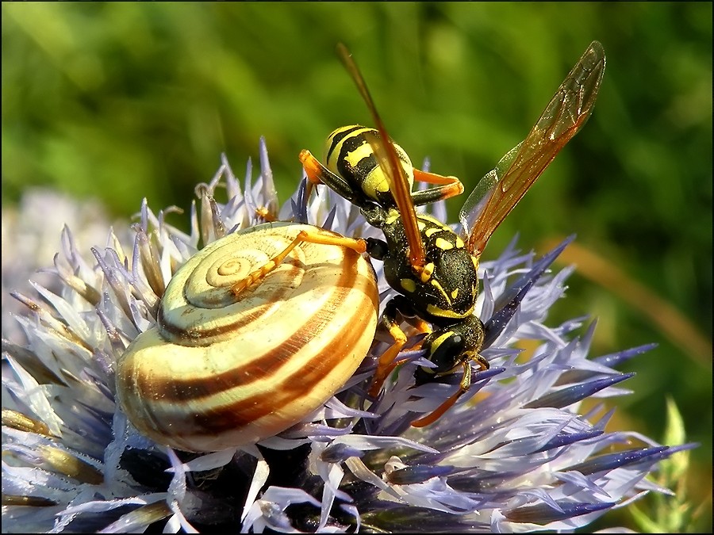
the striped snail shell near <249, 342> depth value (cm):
6
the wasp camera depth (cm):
6
